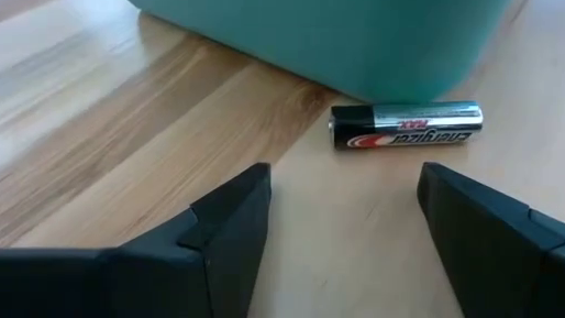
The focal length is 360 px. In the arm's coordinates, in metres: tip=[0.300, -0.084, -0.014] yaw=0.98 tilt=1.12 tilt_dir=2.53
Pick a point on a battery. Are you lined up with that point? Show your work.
Battery: pixel (366, 125)
Where the gripper would land, going straight down: (345, 198)
Offset right in the picture ≈ 0.008 m
Offset up in the picture ≈ 0.021 m
Picture right, in the arm's axes = (cos(yaw), sin(yaw)) = (cos(0.98), sin(0.98)) = (0.557, 0.830)
Picture up, in the arm's axes = (-sin(yaw), cos(yaw)) = (-0.830, 0.557)
Move = offset right · picture right + offset up · picture up = 0.008 · (0.557, 0.830) + 0.021 · (-0.830, 0.557) = (-0.013, 0.018) m
New position = tip + move = (0.300, -0.084) + (-0.013, 0.018) = (0.287, -0.066) m
Length of the move = √((-0.013)² + 0.018²) = 0.022 m
Lined up (within 0.02 m)? 0.022 ≥ 0.02, so no
